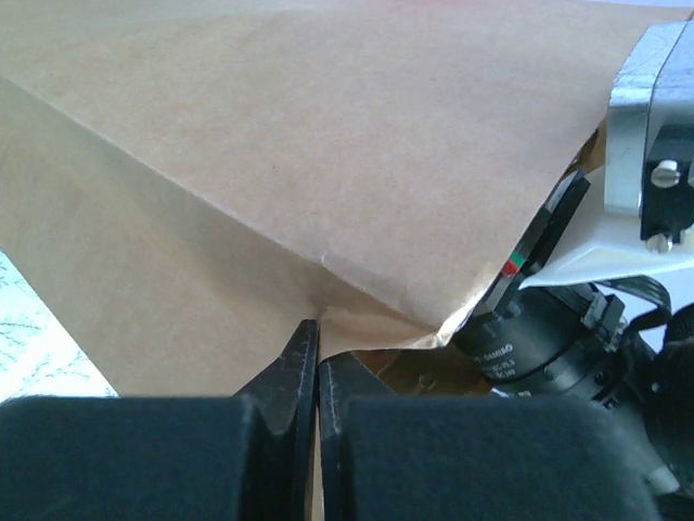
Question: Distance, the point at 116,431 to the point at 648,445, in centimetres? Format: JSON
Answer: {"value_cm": 18.7}

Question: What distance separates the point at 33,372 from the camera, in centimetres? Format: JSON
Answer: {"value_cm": 31.0}

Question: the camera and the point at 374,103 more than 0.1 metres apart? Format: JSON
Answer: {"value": true}

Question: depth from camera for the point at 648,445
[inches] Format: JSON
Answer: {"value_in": 6.5}

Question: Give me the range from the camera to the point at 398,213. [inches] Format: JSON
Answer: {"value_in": 5.1}

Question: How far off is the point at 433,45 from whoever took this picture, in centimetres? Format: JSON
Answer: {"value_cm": 18.3}

